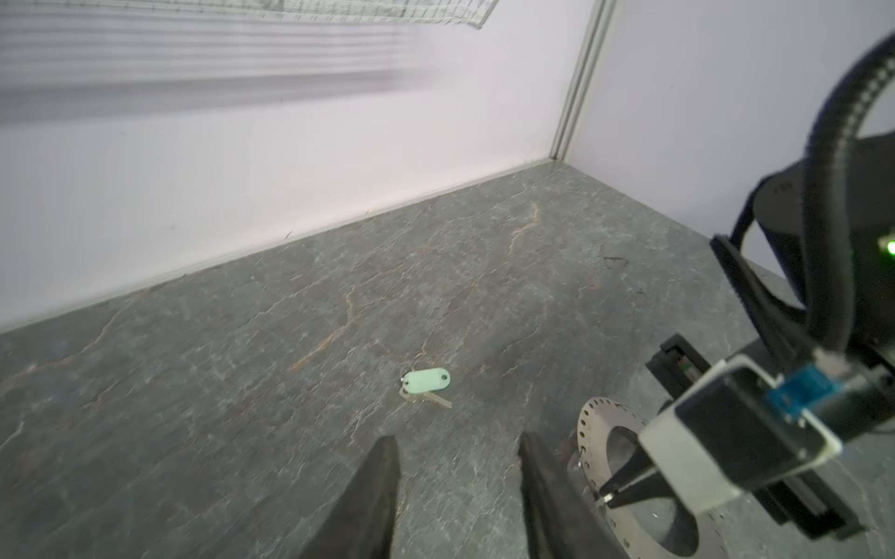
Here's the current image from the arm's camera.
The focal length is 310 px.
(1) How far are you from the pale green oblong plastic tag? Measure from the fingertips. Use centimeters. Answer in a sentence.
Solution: The pale green oblong plastic tag sits 23.5 cm from the gripper's fingertips.
